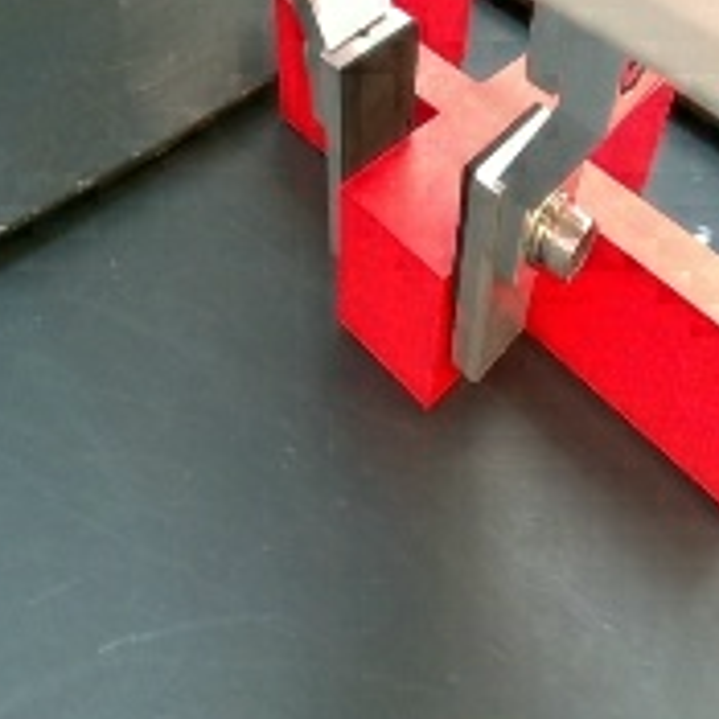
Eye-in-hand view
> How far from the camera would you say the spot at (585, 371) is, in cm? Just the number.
15.5
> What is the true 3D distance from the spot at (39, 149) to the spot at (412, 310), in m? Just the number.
0.100
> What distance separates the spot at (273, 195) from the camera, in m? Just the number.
0.187
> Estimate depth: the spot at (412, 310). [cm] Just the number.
14.6
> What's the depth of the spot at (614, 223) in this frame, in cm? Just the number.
14.5
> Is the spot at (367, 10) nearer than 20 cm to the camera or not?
Yes
